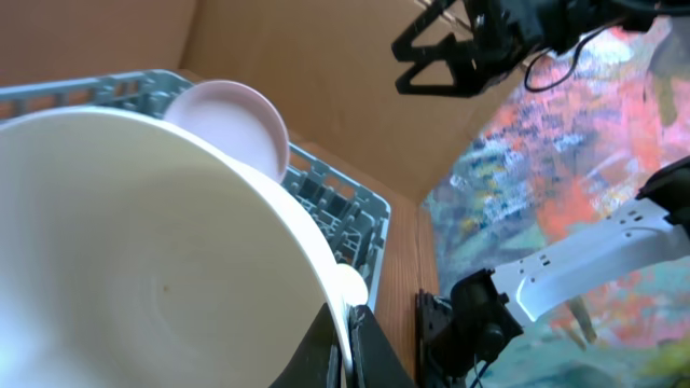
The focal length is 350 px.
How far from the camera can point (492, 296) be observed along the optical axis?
1.383 feet

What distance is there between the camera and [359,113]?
0.931 meters

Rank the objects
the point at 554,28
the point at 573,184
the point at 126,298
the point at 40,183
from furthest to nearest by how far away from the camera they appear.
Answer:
the point at 573,184, the point at 554,28, the point at 126,298, the point at 40,183

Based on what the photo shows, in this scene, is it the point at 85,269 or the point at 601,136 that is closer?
the point at 85,269

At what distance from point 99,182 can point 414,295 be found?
59.1 centimetres

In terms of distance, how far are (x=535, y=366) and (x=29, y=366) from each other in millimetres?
1132

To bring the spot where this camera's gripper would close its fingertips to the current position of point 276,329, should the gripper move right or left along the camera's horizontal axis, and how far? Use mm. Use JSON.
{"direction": "left", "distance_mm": 24}

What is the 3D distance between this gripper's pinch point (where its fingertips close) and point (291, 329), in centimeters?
3.7

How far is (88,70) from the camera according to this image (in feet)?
2.132

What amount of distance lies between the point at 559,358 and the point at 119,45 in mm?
1286

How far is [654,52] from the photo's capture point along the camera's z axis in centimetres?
77.6

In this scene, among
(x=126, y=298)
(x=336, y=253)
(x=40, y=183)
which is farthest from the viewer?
(x=336, y=253)

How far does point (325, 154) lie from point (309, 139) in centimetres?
6.5

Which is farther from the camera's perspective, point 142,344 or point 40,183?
point 142,344

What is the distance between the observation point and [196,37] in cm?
92.4

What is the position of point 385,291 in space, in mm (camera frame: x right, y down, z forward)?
(68, 166, 603)

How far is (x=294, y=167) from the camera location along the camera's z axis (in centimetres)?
67.5

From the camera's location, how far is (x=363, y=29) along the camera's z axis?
2.772ft

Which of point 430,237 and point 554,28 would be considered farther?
point 430,237

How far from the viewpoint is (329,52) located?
2.888ft

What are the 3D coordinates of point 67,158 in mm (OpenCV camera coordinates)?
(-87, -11, 108)

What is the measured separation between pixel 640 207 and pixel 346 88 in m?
0.683

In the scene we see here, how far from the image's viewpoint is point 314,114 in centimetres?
95.4

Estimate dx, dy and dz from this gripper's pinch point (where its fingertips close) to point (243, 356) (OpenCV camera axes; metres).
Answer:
(-0.038, 0.028, 0.038)

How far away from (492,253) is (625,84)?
1.784ft

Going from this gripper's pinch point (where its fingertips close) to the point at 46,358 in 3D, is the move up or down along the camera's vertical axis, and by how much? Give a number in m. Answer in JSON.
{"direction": "down", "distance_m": 0.022}

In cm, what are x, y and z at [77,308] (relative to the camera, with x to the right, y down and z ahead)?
(-9.8, 4.1, 12.6)
